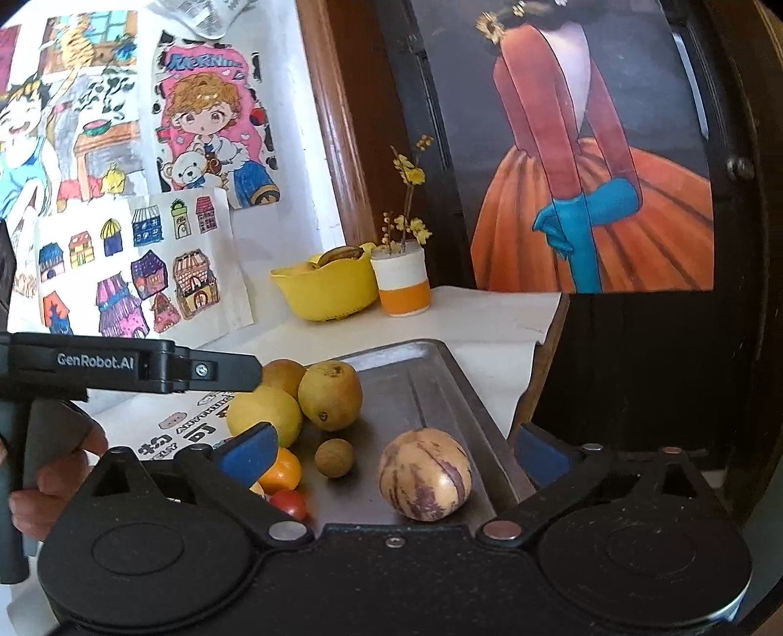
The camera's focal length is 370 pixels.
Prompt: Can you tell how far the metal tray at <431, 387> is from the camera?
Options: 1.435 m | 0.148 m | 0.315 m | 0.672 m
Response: 0.315 m

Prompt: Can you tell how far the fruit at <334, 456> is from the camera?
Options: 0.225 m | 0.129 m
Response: 0.225 m

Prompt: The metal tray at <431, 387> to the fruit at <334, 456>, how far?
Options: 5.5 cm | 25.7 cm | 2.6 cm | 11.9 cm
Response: 11.9 cm

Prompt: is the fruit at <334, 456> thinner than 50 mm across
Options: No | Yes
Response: Yes

